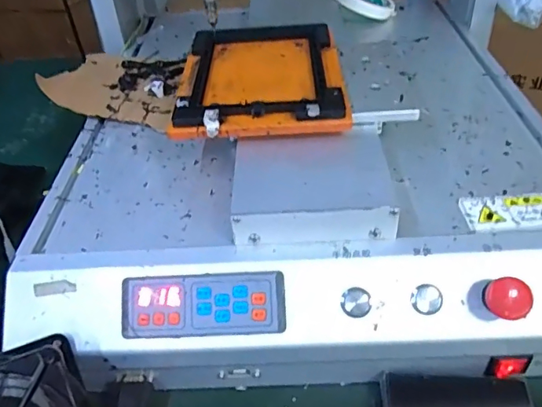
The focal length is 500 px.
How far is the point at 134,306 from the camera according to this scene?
35.7 centimetres

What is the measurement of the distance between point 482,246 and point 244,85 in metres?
0.25

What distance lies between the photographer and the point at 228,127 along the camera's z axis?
0.41 meters

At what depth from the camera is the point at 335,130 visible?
0.41 metres

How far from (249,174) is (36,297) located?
0.593ft

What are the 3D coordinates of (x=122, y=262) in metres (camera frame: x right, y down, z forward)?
(-0.111, 0.044, 0.371)

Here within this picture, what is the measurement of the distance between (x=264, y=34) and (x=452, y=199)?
27.9 cm

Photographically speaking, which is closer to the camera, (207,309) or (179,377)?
(207,309)

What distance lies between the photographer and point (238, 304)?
1.159 ft

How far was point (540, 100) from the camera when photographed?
4.585 ft

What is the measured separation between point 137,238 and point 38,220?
9.2 centimetres

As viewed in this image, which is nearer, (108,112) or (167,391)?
(167,391)

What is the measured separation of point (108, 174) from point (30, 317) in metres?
0.15

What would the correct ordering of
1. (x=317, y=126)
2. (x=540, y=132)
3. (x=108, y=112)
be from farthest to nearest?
(x=108, y=112), (x=540, y=132), (x=317, y=126)

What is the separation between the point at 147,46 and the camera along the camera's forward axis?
67.7cm

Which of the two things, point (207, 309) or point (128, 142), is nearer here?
point (207, 309)

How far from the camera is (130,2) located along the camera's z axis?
27.42 inches

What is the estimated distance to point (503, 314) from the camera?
33.9cm

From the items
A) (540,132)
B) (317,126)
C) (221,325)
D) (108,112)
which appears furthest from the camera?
(108,112)

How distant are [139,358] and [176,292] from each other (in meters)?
0.06

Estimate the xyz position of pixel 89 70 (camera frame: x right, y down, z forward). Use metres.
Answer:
(-0.213, -0.156, 0.584)

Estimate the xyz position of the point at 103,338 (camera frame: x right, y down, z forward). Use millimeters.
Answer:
(-120, 96, 356)

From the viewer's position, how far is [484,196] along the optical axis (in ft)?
1.30
